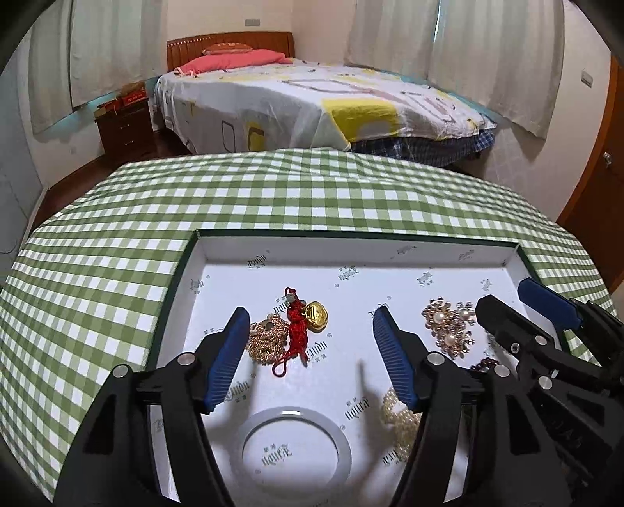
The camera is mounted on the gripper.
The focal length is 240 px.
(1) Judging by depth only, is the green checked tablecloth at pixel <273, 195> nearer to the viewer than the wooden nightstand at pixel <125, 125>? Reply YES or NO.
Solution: YES.
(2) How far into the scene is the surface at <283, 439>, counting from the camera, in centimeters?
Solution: 10.9cm.
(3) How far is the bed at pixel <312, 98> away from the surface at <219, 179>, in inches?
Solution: 10.3in.
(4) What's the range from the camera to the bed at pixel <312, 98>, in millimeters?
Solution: 396mm.
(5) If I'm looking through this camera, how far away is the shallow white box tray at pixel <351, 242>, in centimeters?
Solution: 18.8cm.
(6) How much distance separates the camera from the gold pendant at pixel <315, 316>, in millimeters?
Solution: 164mm.
